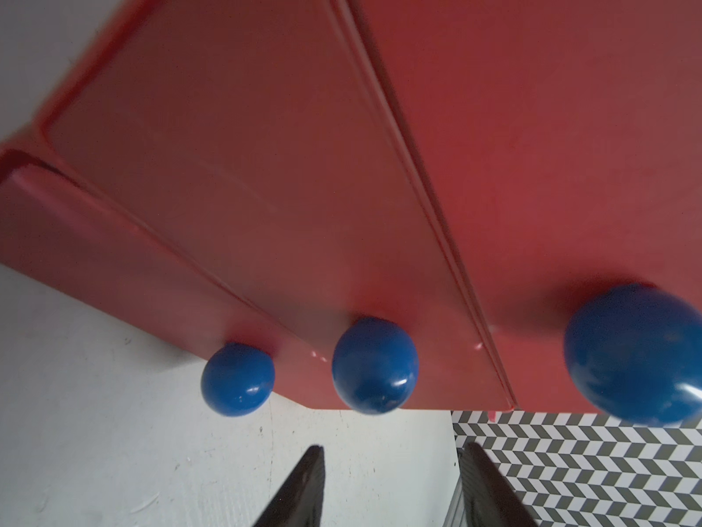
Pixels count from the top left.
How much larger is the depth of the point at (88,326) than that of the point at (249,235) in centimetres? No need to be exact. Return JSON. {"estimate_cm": 5}
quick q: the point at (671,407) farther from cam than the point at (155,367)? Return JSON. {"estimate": false}
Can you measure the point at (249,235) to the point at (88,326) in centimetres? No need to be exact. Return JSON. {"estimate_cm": 10}
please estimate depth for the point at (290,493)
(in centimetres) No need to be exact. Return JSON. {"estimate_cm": 7}
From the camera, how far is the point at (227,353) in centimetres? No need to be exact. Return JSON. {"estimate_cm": 14}
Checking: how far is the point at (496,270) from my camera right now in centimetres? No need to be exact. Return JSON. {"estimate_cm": 7}
